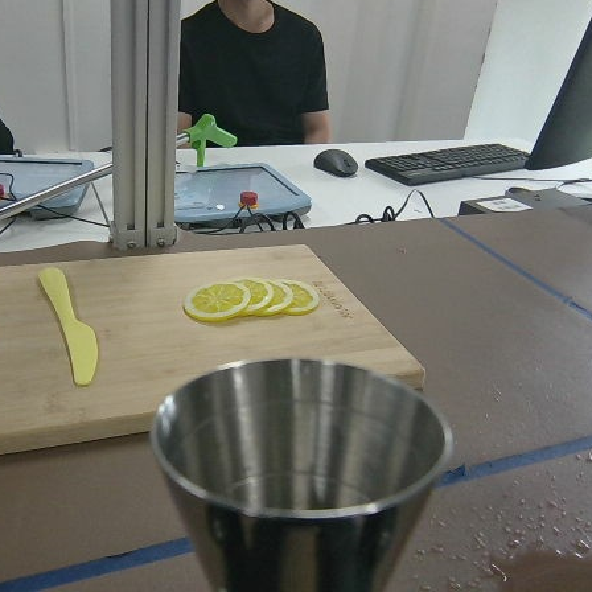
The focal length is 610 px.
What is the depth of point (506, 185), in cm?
130.7
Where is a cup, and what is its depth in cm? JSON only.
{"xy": [300, 465], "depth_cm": 14.6}
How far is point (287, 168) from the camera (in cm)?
130.7
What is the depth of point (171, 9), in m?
0.561
